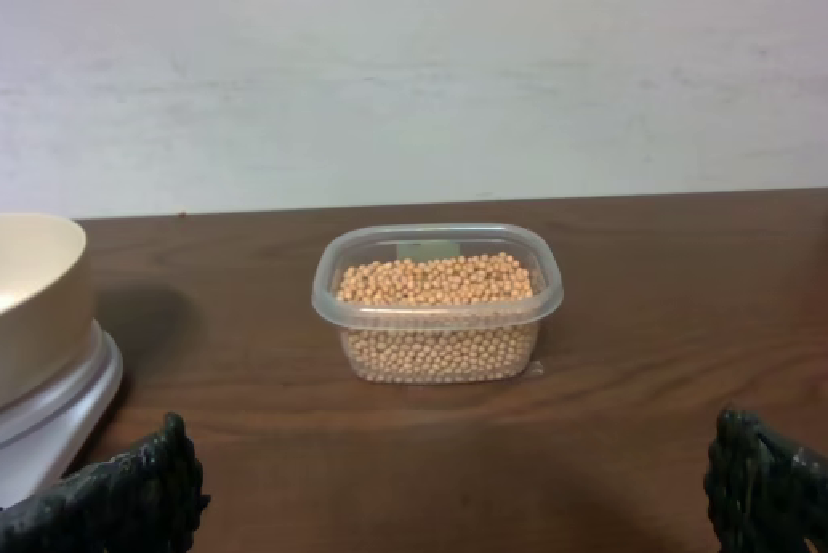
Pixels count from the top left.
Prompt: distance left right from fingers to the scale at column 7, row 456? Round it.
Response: 24 cm to the left

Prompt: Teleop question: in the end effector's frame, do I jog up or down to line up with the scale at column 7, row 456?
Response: down

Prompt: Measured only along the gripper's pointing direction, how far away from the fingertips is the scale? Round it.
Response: approx. 14 cm

